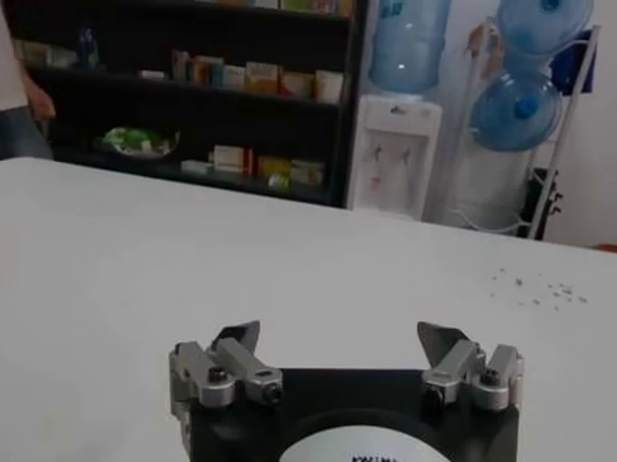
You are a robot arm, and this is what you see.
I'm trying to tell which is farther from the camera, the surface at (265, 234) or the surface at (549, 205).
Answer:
the surface at (549, 205)
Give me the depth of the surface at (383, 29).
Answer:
4.8ft
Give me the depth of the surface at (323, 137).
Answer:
6.2ft
